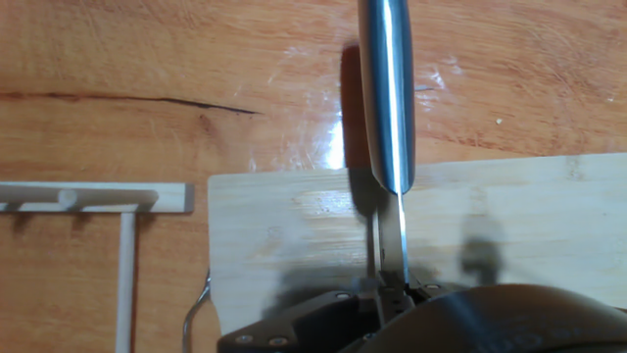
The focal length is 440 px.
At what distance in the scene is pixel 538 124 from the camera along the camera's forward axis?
310 millimetres

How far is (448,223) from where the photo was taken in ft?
0.942

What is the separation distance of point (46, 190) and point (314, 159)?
16.0 cm

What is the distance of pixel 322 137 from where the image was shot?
0.310 m

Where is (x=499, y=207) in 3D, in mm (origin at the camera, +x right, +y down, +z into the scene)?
(116, 19, 287)

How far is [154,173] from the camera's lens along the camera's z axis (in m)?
0.309

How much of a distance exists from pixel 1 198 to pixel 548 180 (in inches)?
11.92

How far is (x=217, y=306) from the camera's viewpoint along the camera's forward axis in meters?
0.285

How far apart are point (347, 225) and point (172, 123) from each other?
0.463ft

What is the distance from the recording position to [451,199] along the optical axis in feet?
0.945

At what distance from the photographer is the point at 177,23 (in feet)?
1.036

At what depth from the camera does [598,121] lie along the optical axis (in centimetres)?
31.0

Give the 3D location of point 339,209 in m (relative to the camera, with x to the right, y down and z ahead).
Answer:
(0.013, 0.020, 0.289)

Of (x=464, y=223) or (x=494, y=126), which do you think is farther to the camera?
(x=494, y=126)

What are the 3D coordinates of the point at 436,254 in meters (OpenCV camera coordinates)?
(0.075, 0.049, 0.286)

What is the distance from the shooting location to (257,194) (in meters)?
0.289

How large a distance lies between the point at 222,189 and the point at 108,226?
8.8 cm

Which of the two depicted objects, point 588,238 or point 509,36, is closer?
point 588,238

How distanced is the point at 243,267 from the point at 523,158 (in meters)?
0.195

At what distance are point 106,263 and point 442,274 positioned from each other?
0.226 metres

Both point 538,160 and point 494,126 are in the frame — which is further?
point 494,126
